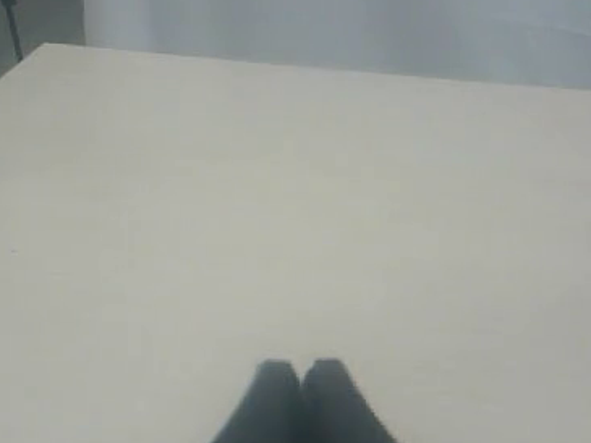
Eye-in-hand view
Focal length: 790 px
Subtracting the depth of the point at column 211, row 377 from that of the point at column 444, row 92 gives 0.27 m.
The scene depth at the point at column 369, row 204 is 0.50 m.
The camera sees the point at column 209, row 154 at a depth of 0.55 m.
